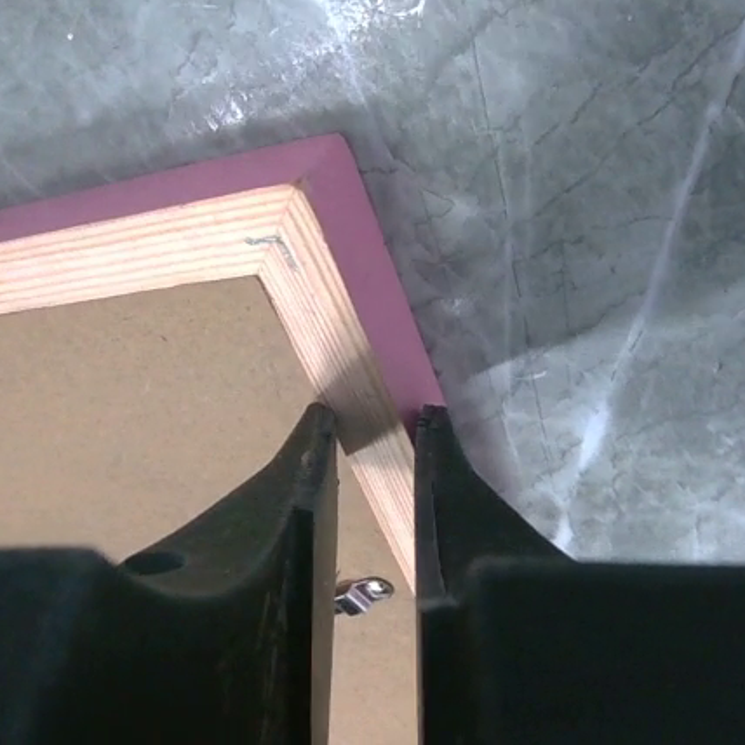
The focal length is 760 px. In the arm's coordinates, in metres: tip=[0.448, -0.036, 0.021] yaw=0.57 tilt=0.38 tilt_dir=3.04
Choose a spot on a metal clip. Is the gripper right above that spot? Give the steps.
Metal clip: pixel (362, 592)
Spot straight below the gripper: (381, 418)
Error right in the image ≈ -0.011 m
Error up in the image ≈ -0.077 m
Image right, in the arm's axes = (cos(yaw), sin(yaw)) = (cos(0.57), sin(0.57)) = (0.842, 0.540)
Image up, in the arm's axes = (-sin(yaw), cos(yaw)) = (-0.540, 0.842)
Move = error right · image right + error up · image up = -0.011 · (0.842, 0.540) + (-0.077) · (-0.540, 0.842) = (0.032, -0.071) m
New position = tip + move = (0.448, -0.036) + (0.032, -0.071) = (0.480, -0.107) m
Length of the move = √(0.032² + (-0.071)²) = 0.078 m
Lined up (within 0.02 m)? 0.078 ≥ 0.02, so no
